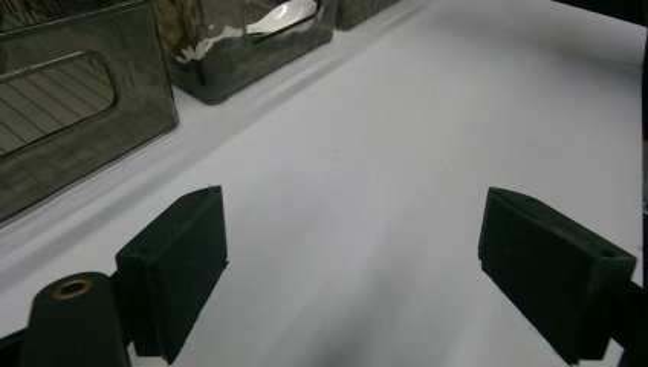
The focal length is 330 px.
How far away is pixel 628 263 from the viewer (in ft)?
0.20

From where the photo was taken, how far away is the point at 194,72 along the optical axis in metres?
0.21

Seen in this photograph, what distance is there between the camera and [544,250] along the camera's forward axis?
0.07 meters

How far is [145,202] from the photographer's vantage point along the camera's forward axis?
0.562 feet

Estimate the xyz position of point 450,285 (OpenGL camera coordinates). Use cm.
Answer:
(6.1, -4.9, -16.0)

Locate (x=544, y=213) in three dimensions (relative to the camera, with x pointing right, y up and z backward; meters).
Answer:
(0.053, -0.007, -0.079)

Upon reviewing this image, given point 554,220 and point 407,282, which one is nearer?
point 554,220

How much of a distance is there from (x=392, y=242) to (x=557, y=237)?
0.347 ft

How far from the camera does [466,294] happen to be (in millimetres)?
158

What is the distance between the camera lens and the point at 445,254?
17.2 cm

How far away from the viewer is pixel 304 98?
0.25 m

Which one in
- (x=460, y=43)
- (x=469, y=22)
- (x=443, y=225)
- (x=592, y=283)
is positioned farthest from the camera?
(x=469, y=22)

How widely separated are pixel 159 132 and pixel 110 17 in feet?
0.23

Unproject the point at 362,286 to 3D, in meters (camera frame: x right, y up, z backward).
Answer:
(0.018, -0.048, -0.155)

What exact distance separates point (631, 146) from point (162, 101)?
0.34 meters

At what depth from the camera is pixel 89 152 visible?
0.554ft

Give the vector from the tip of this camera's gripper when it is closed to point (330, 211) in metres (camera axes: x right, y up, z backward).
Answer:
(-0.006, -0.008, -0.068)

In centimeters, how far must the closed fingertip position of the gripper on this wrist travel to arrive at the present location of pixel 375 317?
6.3

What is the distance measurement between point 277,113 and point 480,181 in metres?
0.14

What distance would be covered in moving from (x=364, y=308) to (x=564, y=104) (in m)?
0.26

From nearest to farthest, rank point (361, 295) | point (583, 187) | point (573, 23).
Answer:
1. point (361, 295)
2. point (583, 187)
3. point (573, 23)

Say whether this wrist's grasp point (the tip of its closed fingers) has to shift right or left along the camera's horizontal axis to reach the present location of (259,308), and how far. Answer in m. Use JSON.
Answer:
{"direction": "left", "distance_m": 0.038}

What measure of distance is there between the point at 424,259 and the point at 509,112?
0.556 feet

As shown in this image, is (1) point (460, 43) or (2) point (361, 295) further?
(1) point (460, 43)

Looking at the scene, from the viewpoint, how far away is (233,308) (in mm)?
142

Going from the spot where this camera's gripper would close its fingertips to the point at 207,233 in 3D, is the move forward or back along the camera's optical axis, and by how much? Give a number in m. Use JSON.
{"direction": "back", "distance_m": 0.029}

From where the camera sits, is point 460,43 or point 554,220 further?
point 460,43
